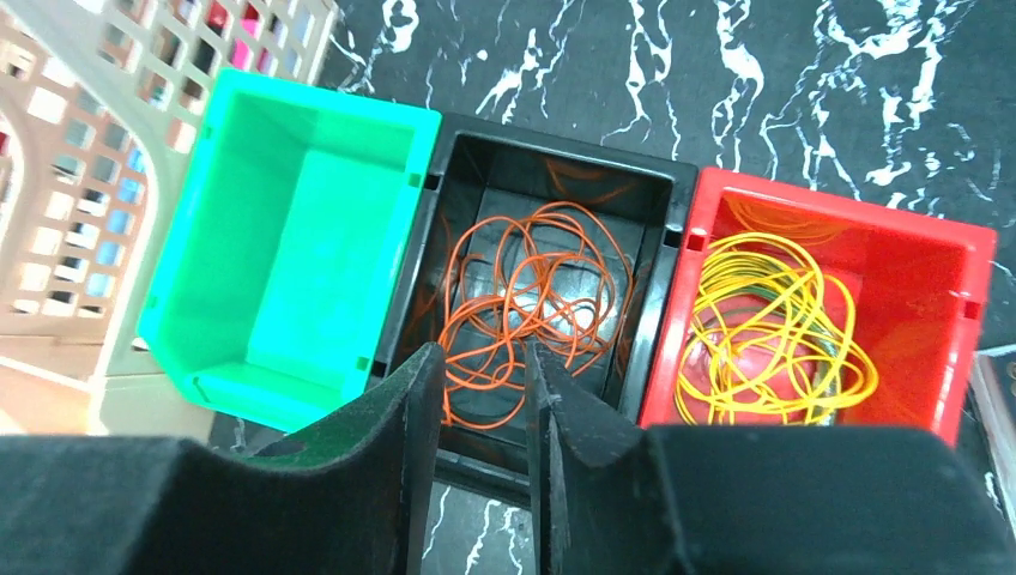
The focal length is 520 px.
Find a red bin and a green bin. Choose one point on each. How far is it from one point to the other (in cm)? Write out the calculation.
Red bin: pixel (908, 258), depth ≈ 23.3 cm
Green bin: pixel (280, 262), depth ≈ 33.0 cm
Gap in the image plane ≈ 32.6 cm
Depth gap = 33.0 − 23.3 = 9.7 cm
Straight-line distance = √(gap in the image plane² + depth gap²) = √(32.6² + 9.7²) = 34.0 cm
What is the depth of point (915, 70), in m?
0.29
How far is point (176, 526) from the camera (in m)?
0.04
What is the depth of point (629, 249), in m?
0.30
